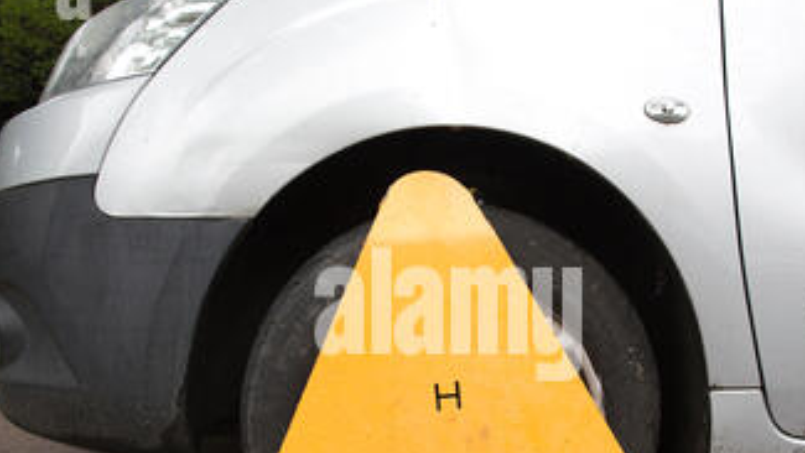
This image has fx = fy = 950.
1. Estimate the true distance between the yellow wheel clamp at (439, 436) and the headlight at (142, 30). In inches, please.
about 32.4 in
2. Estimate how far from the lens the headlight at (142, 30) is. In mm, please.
about 1545 mm
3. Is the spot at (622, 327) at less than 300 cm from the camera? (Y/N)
Y
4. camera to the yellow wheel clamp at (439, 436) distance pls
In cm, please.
about 142.9 cm
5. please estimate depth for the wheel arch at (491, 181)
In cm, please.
about 156.3 cm
